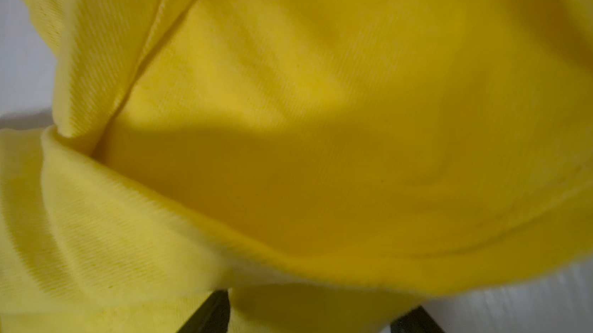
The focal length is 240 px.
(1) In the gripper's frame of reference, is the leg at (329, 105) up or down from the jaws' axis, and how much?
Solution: 0.067 m up
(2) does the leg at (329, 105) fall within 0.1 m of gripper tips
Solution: yep
